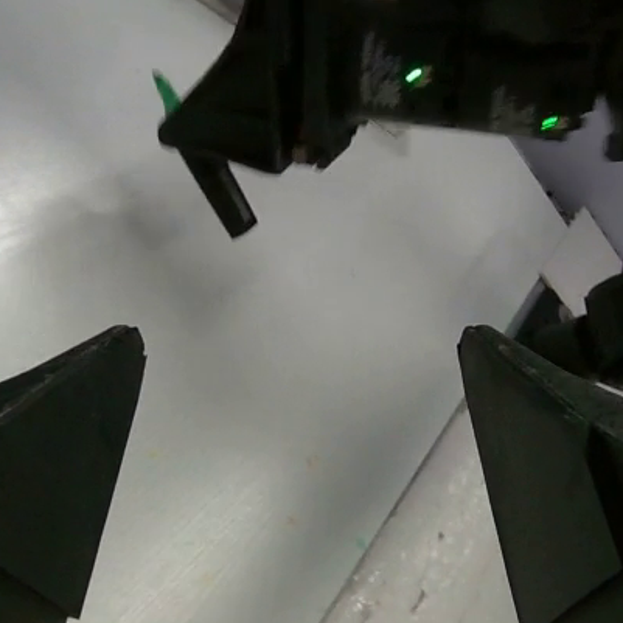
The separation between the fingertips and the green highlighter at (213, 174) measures eight inches.
